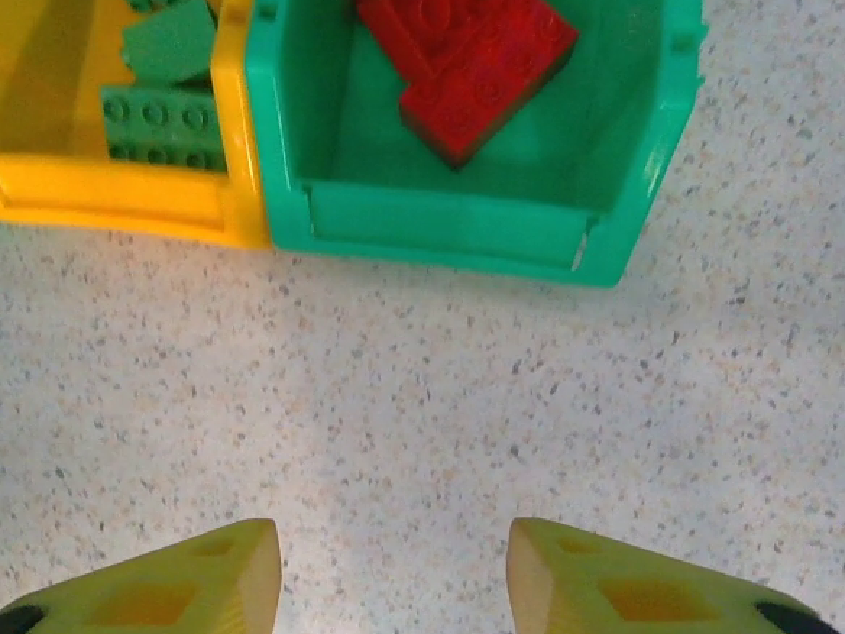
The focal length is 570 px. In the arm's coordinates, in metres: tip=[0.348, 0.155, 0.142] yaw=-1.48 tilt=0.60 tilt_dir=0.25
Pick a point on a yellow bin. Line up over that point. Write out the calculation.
Yellow bin: pixel (107, 187)
Spot straight below the gripper: (427, 469)
Error right in the image ≈ -0.109 m
Error up in the image ≈ 0.103 m
Image right, in the arm's axes = (cos(yaw), sin(yaw)) = (cos(-1.48), sin(-1.48)) = (0.091, -0.996)
Image up, in the arm's axes = (-sin(yaw), cos(yaw)) = (0.996, 0.091)
Move = error right × image right + error up × image up = -0.109 × (0.091, -0.996) + 0.103 × (0.996, 0.091) = (0.093, 0.118) m
Goal = tip + move = (0.348, 0.155) + (0.093, 0.118) = (0.441, 0.273) m
Distance to move = √(0.093² + 0.118²) = 0.150 m
Lined up to begin with (within 0.02 m)? 0.150 ≥ 0.02, so no
